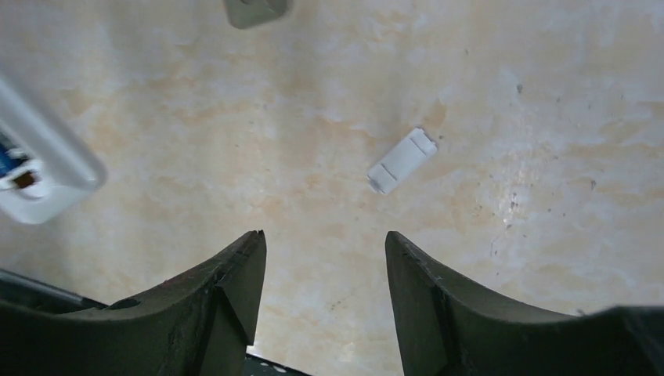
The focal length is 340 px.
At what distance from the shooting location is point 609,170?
229 millimetres

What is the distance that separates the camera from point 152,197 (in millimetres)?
347

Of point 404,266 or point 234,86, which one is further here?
point 234,86

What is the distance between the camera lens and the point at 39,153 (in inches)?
6.06

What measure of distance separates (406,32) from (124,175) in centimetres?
30.6

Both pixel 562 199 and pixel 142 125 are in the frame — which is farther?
pixel 142 125

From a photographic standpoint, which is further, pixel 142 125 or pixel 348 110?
pixel 142 125

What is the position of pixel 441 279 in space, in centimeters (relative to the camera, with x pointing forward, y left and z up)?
(9.0, -2.9, -2.4)

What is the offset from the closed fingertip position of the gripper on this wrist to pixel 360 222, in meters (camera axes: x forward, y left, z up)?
(0.141, -0.028, -0.007)

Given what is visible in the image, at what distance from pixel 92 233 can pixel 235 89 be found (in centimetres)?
25.5

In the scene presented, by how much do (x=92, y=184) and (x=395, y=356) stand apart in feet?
0.922

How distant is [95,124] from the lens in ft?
1.123

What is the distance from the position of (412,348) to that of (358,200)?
0.630ft

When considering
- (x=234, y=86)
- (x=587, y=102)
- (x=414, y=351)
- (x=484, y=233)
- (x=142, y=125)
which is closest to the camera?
(x=414, y=351)

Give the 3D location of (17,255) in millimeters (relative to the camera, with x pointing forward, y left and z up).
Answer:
(436, 410, -85)

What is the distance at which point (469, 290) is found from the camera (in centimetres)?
8.3

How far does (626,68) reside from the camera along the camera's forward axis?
21.2 cm

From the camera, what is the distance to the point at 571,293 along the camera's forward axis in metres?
0.257

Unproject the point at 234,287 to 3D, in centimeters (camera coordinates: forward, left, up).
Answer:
(9.8, 2.8, -2.8)

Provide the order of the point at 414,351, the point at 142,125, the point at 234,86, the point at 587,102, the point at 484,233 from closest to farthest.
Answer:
the point at 414,351, the point at 587,102, the point at 484,233, the point at 234,86, the point at 142,125

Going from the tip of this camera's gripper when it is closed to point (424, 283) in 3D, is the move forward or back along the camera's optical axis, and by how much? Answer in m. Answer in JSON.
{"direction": "back", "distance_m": 0.062}

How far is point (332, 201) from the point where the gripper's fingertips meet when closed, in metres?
0.144

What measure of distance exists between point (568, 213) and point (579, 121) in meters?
0.066

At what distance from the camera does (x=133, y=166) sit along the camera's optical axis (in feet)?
1.125

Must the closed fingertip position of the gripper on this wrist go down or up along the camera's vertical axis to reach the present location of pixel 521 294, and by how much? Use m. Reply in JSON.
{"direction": "down", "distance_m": 0.062}

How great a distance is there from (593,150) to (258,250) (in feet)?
0.769

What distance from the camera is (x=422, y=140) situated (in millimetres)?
258
